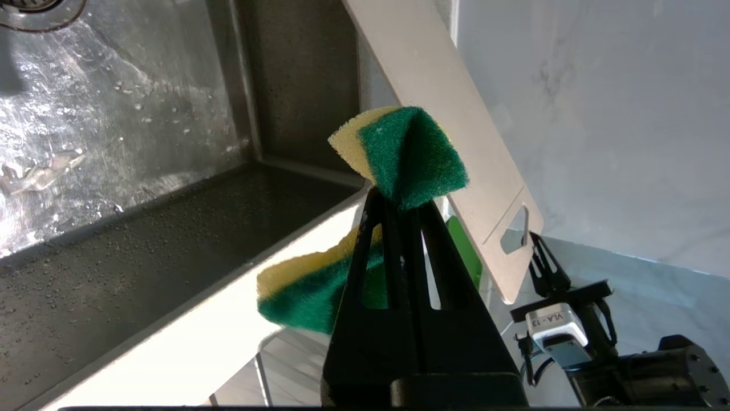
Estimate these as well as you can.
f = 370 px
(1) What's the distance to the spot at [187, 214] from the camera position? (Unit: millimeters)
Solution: It's roughly 462 millimeters from the lens.
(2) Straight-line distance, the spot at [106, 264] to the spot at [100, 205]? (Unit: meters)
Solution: The distance is about 0.091 meters.
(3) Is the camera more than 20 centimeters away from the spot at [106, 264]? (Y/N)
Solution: Y.
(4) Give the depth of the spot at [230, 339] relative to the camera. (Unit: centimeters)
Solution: Estimated at 36.0 centimeters.
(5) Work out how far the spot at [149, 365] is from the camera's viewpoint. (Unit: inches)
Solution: The camera is 11.6 inches from the spot at [149, 365].
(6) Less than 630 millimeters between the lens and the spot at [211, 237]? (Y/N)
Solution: Y.
